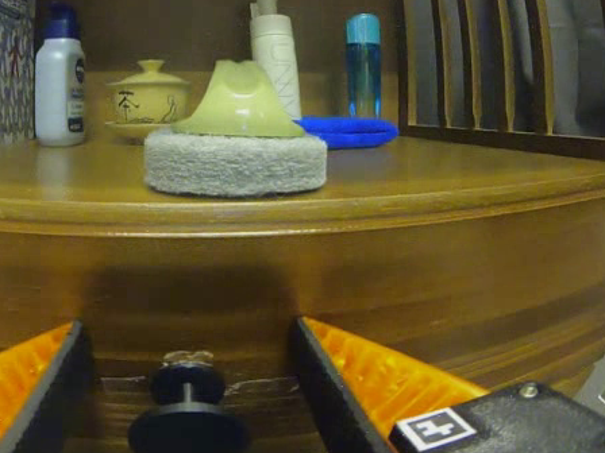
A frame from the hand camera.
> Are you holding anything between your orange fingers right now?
No, nothing is gripped.
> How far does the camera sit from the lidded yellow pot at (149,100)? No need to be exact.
13 inches.
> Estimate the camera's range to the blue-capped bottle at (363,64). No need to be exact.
16 inches.
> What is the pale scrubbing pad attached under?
A yellow-green plastic handle.
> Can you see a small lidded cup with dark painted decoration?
Yes, a pale yellow lidded cup with dark painted decoration is on the wooden surface.
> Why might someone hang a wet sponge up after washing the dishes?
Hanging it up lets air reach it so it dries faster and is less likely to smell.
